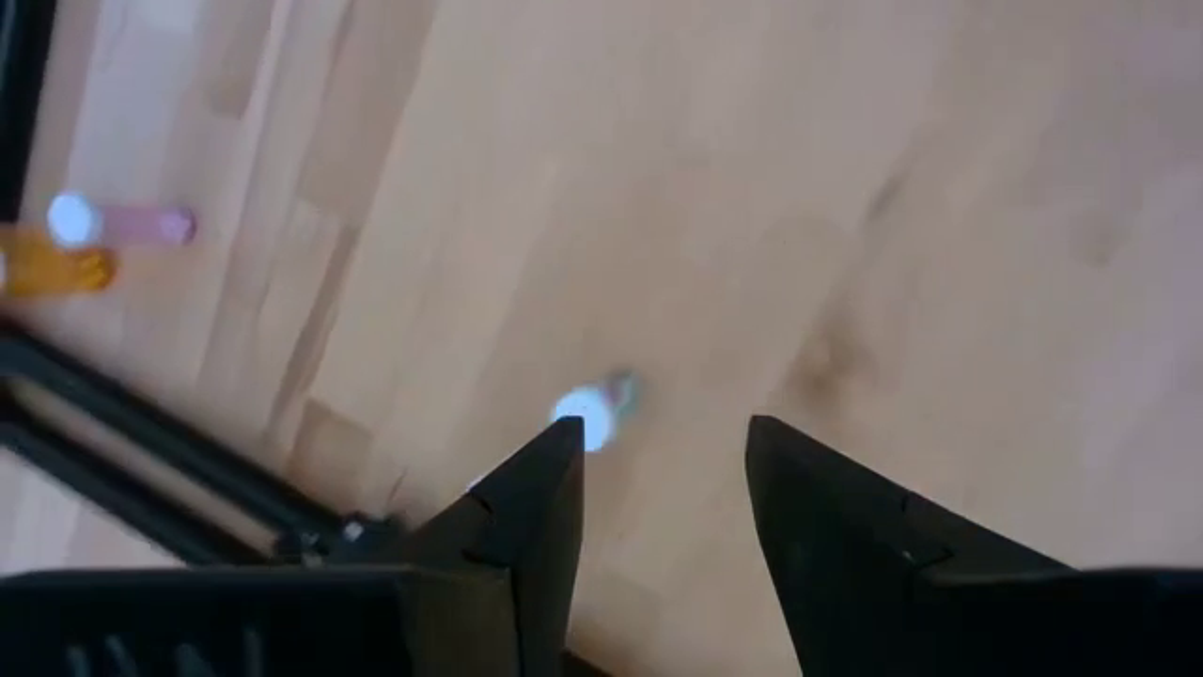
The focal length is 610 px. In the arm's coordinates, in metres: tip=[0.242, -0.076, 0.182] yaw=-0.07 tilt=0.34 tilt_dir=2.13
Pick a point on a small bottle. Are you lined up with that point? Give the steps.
Small bottle: pixel (44, 271)
Spot straight below the gripper: (710, 353)
Error right in the image ≈ -0.379 m
Error up in the image ≈ 0.047 m
Image right, in the arm's axes = (cos(yaw), sin(yaw)) = (cos(-0.07), sin(-0.07)) = (0.998, -0.070)
Image up, in the arm's axes = (-sin(yaw), cos(yaw)) = (0.070, 0.998)
Move = error right * image right + error up * image up = -0.379 * (0.998, -0.070) + 0.047 * (0.070, 0.998) = (-0.375, 0.073) m
New position = tip + move = (0.242, -0.076) + (-0.375, 0.073) = (-0.133, -0.003) m
Length of the move = sqrt((-0.375)^2 + 0.073^2) = 0.382 m
Lined up (within 0.02 m)? 0.382 >= 0.02, so no
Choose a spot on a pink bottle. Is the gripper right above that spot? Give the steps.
Pink bottle: pixel (89, 224)
Spot straight below the gripper: (710, 353)
Error right in the image ≈ -0.311 m
Error up in the image ≈ 0.068 m
Image right, in the arm's axes = (cos(yaw), sin(yaw)) = (cos(-0.07), sin(-0.07)) = (0.998, -0.070)
Image up, in the arm's axes = (-sin(yaw), cos(yaw)) = (0.070, 0.998)
Move = error right * image right + error up * image up = -0.311 * (0.998, -0.070) + 0.068 * (0.070, 0.998) = (-0.306, 0.090) m
New position = tip + move = (0.242, -0.076) + (-0.306, 0.090) = (-0.064, 0.014) m
Length of the move = sqrt((-0.306)^2 + 0.090^2) = 0.319 m
Lined up (within 0.02 m)? 0.319 >= 0.02, so no
